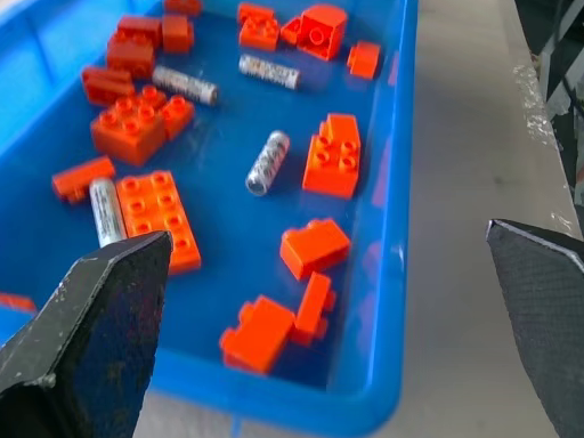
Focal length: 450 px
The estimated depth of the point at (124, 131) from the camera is 25.1 cm.
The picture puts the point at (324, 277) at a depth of 20.8 cm.
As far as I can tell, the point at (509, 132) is 34.8 cm from the camera.
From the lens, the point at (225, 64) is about 34.1 cm away.
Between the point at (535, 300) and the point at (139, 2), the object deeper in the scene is the point at (139, 2).
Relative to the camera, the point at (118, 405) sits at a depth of 6.9 cm.
